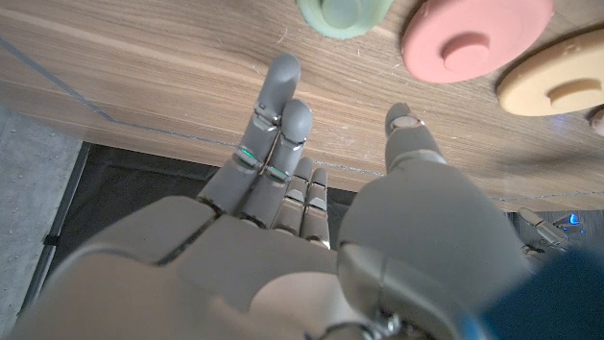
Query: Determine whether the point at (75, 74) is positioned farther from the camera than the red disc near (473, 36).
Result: yep
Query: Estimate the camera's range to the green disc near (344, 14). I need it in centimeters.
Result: around 13.7 centimeters
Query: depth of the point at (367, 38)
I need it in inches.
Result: around 7.2 inches
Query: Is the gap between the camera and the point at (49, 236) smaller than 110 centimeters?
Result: yep
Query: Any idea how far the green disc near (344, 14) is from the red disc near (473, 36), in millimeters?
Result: around 88 millimeters
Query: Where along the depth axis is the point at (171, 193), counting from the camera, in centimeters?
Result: around 66.3 centimeters
